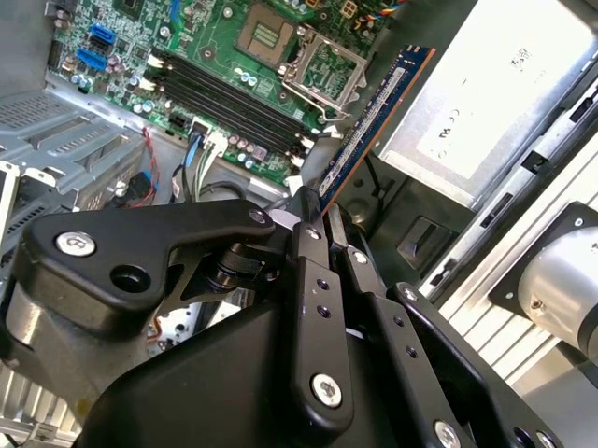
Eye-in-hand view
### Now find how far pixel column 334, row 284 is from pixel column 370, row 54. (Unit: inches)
I'd say 11.7 inches.

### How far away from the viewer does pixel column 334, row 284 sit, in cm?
Pixel column 334, row 284 sits about 9.6 centimetres away.

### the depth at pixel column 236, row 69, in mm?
I'd say 333 millimetres.

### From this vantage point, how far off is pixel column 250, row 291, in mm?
Its depth is about 112 millimetres.

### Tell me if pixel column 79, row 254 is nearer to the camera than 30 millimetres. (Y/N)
N.

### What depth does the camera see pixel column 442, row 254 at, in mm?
265 millimetres or so.

